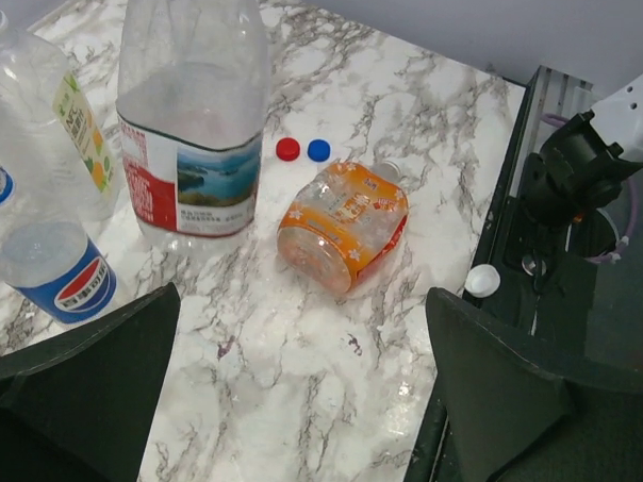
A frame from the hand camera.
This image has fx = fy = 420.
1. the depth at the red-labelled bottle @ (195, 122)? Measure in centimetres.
Approx. 16.6 cm.
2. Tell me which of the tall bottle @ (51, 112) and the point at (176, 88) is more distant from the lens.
The tall bottle @ (51, 112).
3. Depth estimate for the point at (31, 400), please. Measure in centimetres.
Approx. 7.3 cm.
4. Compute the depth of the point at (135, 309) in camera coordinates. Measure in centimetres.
Approx. 11.8 cm.
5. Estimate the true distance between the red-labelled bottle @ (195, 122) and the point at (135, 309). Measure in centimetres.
Approx. 8.2 cm.
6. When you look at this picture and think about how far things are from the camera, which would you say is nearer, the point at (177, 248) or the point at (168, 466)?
The point at (177, 248).
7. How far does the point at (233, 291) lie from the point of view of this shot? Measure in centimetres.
Approx. 45.4 cm.
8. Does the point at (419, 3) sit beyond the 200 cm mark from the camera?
No.
